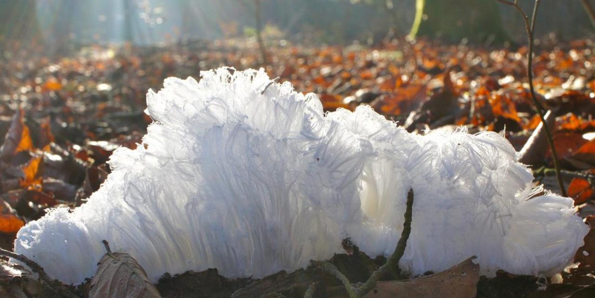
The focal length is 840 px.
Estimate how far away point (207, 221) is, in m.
0.287
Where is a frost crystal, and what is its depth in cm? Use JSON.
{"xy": [302, 193], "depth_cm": 28.8}
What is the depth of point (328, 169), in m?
0.285
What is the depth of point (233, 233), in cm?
28.9
